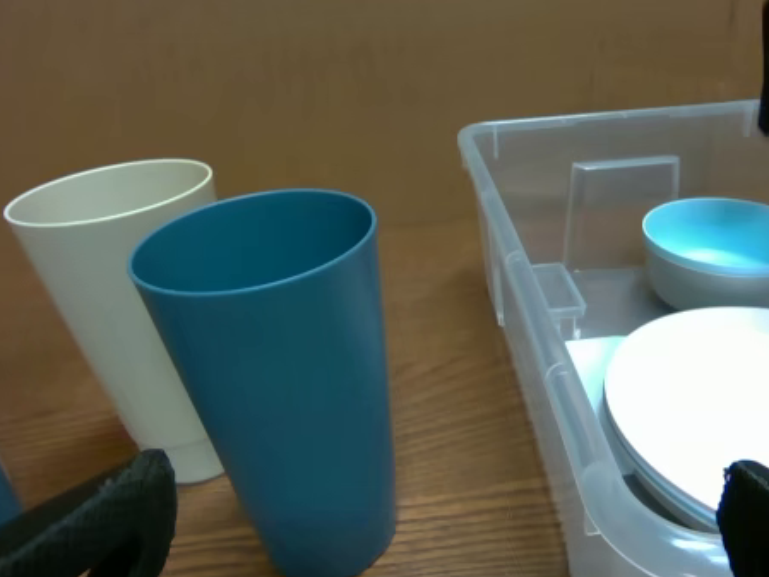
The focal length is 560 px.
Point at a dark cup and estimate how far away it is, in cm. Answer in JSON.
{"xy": [281, 317], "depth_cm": 17.6}
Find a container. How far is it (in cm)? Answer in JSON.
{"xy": [571, 172], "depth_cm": 45.8}
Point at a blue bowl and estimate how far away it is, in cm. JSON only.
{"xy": [715, 235], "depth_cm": 43.9}
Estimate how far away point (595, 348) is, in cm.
39.9
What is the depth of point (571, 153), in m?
0.450
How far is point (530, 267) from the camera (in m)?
0.244
